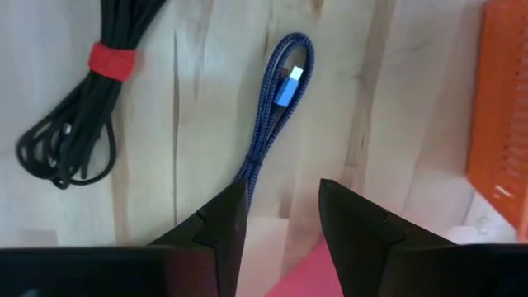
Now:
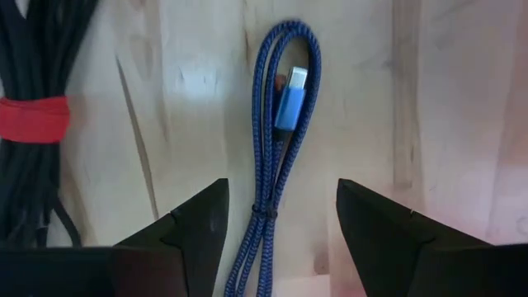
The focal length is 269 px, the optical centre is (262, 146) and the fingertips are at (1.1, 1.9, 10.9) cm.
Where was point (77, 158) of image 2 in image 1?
[129, 96]
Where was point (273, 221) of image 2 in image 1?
[258, 168]
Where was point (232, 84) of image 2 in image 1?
[250, 66]
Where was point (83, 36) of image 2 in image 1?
[158, 10]
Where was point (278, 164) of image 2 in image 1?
[270, 129]
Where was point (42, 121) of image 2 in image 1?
[120, 64]
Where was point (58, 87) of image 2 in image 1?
[134, 42]
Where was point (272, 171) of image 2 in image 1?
[265, 133]
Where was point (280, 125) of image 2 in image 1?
[277, 102]
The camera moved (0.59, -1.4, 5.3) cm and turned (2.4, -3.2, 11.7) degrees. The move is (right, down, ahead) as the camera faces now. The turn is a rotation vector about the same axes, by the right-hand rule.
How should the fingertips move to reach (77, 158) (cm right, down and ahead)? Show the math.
Same point in image 1: (129, 96)
Lens distortion: small
Corrected for the turn = (129, 96) rotated by (-2.4, 3.2, -11.7) degrees = (142, 134)
Shift in x = 142 - 77 = 65 px
Pixels from centre = 142 - 262 = -120 px
Depth = (focal length * move right - pixels from centre * move ahead) / shift = (269 * 0.59 - (-120) * 5.3) / 65 = (158.71 - (-636)) / 65 = 794.71 / 65 = 12.2 cm
Right of the camera = (x - centre x) * depth / focal length = (77 - 262) * 12.2 / 269 = -8.4 cm
Down from the camera = (y - centre y) * depth / focal length = (158 - 146) * 12.2 / 269 = 0.5 cm
Offset = (right, down, depth) - fingertips = (-8.4, 0.5, 12.2) - (1.1, 1.9, 10.9) = (-9.5, -1.4, 1.3) cm
If I closed now, would that point be between the fingertips? no
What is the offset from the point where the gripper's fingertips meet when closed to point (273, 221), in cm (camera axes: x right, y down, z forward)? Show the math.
Same point in image 1: (258, 168)
Lens distortion: small
Corrected for the turn = (258, 168) rotated by (-2.4, 3.2, -11.7) degrees = (279, 178)
Shift in y = 178 - 221 = -43 px
Pixels from centre = 178 - 146 = 32 px
Depth = (focal length * move down - pixels from centre * move ahead) / shift = (269 * (-1.4) - 32 * 5.3) / (-43) = (-376.6 - 169.6) / (-43) = -546.2 / (-43) = 12.7 cm
Right of the camera = (x - centre x) * depth / focal length = (273 - 262) * 12.7 / 269 = 0.5 cm
Down from the camera = (y - centre y) * depth / focal length = (221 - 146) * 12.7 / 269 = 3.5 cm
Offset = (right, down, depth) - fingertips = (0.5, 3.5, 12.7) - (1.1, 1.9, 10.9) = (-0.6, 1.6, 1.8) cm
If I closed now, would that point be between the fingertips? no
